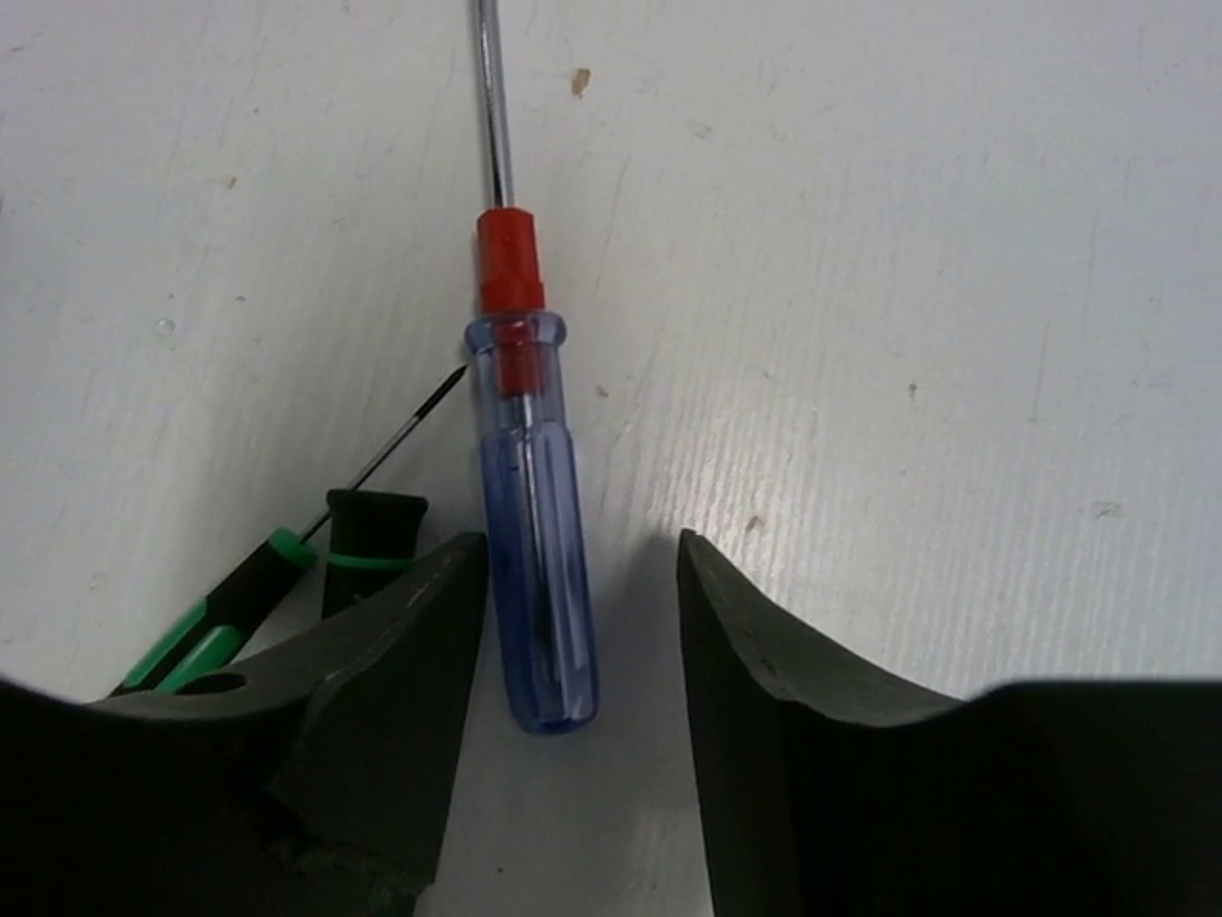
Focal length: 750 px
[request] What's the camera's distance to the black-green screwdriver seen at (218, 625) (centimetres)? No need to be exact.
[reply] about 14 cm
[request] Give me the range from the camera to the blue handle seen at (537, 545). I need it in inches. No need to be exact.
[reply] about 6 in
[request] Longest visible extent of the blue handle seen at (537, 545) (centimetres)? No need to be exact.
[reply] about 8 cm
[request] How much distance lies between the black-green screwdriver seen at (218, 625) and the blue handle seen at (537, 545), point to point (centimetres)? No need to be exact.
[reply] about 6 cm
